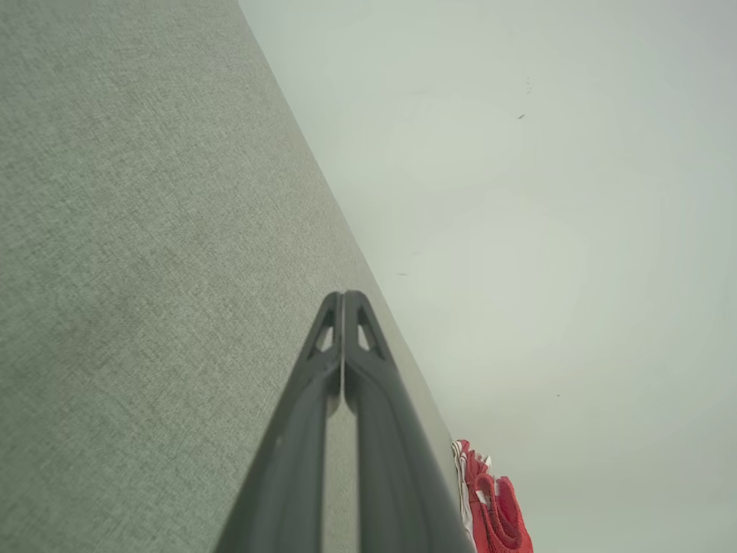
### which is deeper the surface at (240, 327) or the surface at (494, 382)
The surface at (494, 382) is further away.

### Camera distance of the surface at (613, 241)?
63.3 cm, roughly.

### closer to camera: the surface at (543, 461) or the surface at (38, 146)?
The surface at (38, 146) is closer.

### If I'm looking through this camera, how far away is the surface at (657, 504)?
I'd say 80.6 cm.

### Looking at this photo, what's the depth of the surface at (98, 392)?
About 13.5 cm.

